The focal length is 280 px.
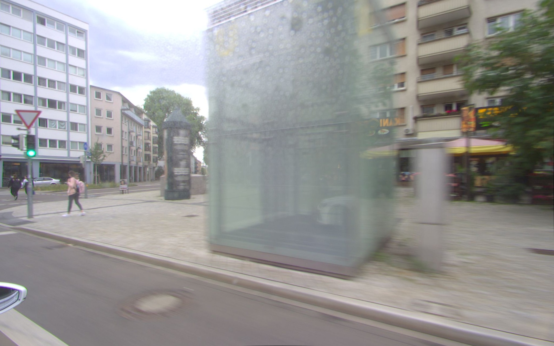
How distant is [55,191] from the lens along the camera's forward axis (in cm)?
2652

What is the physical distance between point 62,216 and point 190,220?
204 inches

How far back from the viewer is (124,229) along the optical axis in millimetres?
7873

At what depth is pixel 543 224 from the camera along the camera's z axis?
803 centimetres

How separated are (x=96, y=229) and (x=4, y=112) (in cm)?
4364

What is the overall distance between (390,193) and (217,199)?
11.9 metres

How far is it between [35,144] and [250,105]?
48.9 metres

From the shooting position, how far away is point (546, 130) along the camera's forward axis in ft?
29.8

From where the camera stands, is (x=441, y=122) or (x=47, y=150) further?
(x=47, y=150)

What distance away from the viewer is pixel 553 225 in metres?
7.98

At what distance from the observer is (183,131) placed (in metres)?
16.6

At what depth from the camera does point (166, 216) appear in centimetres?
1062

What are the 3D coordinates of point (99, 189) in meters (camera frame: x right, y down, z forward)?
(-18.68, 1.14, 29.79)

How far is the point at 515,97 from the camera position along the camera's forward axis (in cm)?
1047

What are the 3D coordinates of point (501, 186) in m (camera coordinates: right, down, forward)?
(9.77, 0.34, 12.33)

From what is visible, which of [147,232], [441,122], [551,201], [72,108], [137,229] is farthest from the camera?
[72,108]

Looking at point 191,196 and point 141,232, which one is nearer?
point 141,232

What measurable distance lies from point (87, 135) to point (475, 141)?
51442mm

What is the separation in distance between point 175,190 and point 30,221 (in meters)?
7.26

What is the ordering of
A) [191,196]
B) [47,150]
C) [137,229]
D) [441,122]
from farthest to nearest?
[47,150]
[441,122]
[191,196]
[137,229]

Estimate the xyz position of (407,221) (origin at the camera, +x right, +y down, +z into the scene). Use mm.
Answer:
(4117, 1317, 8974)

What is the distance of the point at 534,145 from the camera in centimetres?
984

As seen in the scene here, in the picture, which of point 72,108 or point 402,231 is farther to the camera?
point 72,108
